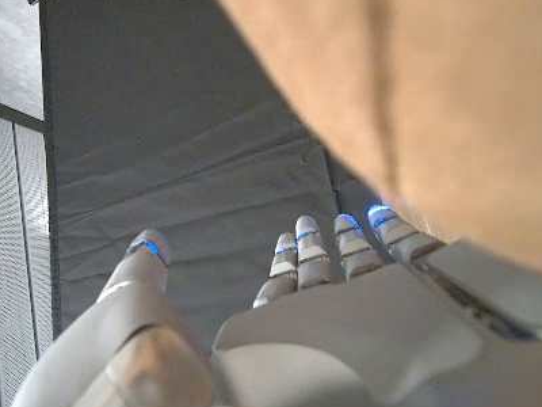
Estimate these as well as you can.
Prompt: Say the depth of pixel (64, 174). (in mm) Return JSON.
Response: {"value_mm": 808}

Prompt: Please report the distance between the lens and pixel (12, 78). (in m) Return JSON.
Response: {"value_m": 1.263}

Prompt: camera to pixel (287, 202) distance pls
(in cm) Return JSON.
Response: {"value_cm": 64.8}

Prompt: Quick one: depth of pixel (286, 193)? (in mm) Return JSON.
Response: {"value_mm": 649}

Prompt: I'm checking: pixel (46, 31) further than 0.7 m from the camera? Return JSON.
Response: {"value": true}

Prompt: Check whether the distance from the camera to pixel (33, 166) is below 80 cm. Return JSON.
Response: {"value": false}

